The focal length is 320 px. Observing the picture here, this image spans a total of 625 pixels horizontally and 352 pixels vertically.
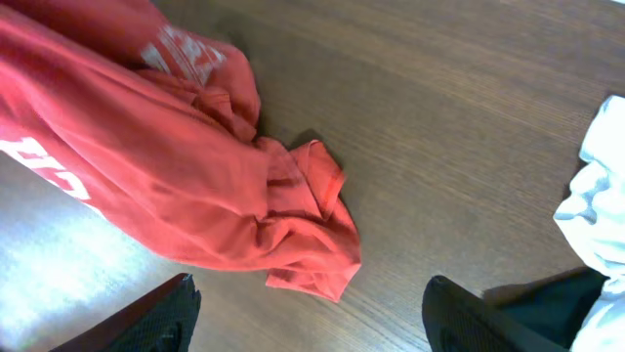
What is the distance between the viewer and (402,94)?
0.357 meters

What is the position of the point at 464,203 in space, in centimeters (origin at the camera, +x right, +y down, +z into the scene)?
(16.5, 3.0, 33.7)

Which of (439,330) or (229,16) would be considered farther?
(229,16)

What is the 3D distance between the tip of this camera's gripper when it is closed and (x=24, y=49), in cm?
22.7

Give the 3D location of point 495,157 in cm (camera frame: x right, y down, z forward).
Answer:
(19.7, -1.8, 33.3)

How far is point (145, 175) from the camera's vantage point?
242mm

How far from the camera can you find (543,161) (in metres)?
0.323

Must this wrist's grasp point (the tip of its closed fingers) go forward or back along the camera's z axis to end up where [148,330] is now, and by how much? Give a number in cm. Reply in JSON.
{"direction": "back", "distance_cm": 2.7}

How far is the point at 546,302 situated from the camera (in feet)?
1.017

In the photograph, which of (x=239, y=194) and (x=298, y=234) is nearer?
(x=239, y=194)

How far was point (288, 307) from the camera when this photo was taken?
0.370m

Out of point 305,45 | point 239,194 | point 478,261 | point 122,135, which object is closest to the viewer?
point 122,135

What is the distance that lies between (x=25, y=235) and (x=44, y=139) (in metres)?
0.348

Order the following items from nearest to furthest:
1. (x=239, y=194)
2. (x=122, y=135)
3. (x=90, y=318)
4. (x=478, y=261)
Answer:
(x=122, y=135), (x=239, y=194), (x=478, y=261), (x=90, y=318)

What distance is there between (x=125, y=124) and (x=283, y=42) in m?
0.228

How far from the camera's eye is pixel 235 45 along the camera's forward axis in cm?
40.4

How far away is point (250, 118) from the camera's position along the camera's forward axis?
37.0cm

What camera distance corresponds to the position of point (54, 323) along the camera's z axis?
43.7 cm

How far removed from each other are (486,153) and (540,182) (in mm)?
59

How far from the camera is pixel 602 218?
0.299 metres

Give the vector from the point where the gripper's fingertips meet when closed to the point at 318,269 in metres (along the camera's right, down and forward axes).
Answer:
(0.010, 0.068, 0.252)

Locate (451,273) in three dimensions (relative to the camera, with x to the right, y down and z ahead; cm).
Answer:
(15.1, 10.4, 33.6)

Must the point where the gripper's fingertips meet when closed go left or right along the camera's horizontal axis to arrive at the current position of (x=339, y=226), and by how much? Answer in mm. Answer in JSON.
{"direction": "right", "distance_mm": 33}

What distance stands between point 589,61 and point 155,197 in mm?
435

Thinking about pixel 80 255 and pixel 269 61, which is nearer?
pixel 269 61

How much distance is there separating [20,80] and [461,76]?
379 millimetres

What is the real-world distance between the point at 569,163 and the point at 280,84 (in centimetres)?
32.3
